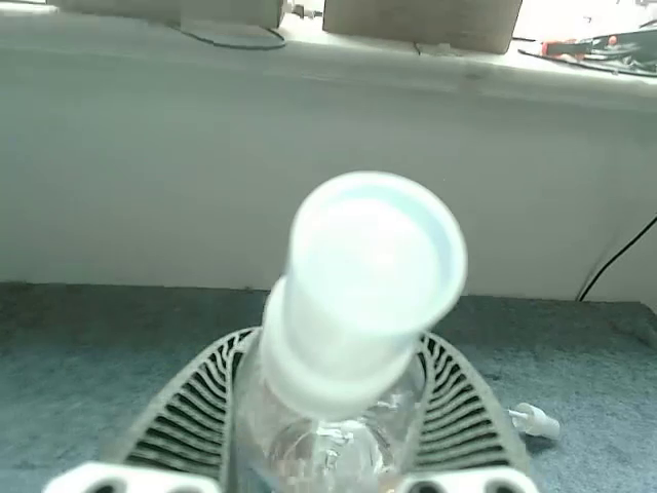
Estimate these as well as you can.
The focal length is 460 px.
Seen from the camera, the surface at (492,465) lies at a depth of 80 mm.
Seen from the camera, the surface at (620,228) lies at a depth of 545 mm.
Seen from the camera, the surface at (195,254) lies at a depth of 511 mm.
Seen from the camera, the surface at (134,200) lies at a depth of 475 mm.
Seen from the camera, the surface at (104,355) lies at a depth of 426 mm.
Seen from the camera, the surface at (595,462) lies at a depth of 388 mm.
